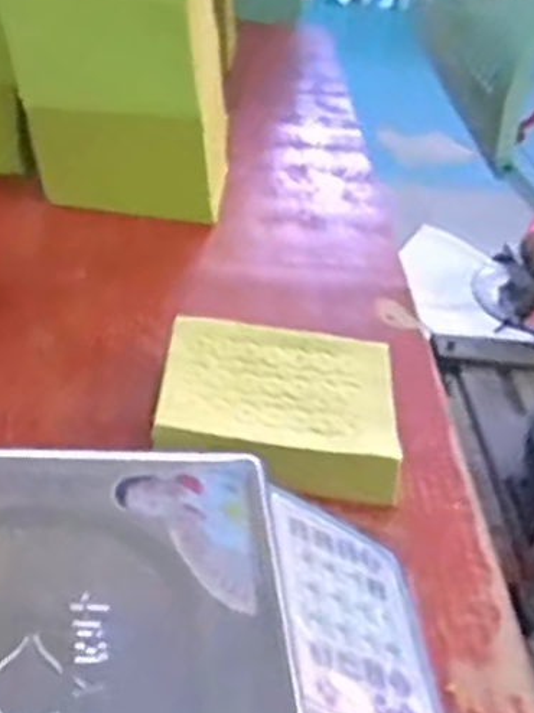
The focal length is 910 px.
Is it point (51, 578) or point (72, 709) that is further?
point (51, 578)

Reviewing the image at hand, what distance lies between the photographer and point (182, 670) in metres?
0.401

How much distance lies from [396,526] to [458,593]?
0.056m

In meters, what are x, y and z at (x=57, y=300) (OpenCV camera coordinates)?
(-0.171, -0.045, 0.731)

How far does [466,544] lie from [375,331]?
0.221m

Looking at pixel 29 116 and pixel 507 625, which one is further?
pixel 29 116

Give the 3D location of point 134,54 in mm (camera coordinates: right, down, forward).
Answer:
(-109, -250, 728)

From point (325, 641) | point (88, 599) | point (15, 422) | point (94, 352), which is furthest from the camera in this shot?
point (94, 352)

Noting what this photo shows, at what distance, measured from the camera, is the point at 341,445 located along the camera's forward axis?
605mm

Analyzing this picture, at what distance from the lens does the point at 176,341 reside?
0.657m

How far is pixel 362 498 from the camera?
0.613 m

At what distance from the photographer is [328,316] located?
797 millimetres

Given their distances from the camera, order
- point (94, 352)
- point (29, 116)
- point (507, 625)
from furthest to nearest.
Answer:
point (29, 116) > point (94, 352) > point (507, 625)

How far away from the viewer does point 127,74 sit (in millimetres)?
741

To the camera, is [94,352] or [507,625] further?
[94,352]

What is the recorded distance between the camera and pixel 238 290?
0.805 m

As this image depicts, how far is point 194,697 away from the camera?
1.290 ft

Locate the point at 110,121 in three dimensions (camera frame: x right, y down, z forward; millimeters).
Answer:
(-137, -205, 774)

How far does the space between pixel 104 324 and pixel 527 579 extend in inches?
37.72

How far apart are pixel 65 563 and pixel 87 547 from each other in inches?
0.50

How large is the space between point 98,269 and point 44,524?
1.217 ft

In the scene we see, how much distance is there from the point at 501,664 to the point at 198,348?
0.275m

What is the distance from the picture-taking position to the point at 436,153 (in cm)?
280.8
